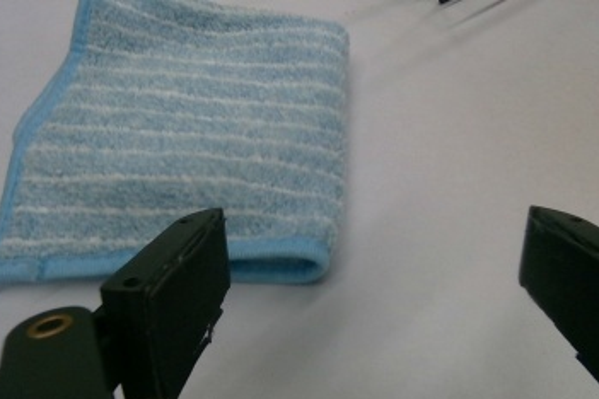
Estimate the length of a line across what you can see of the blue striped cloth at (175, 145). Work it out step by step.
Real span ≈ 14.7 cm
Opposite edges: (14, 145), (345, 145)
Apparent span = 345 - 14 = 331 px
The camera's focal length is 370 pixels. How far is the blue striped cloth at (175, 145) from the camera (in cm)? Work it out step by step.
Depth = focal length × real span / apparent span = 370 × 14.7 / 331 = 16.4 cm
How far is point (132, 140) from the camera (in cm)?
16.5
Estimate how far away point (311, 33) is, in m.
0.213
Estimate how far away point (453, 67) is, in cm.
24.3
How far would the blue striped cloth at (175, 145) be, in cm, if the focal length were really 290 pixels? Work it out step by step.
Depth = focal length × real span / apparent span = 290 × 14.7 / 331 = 12.9 cm
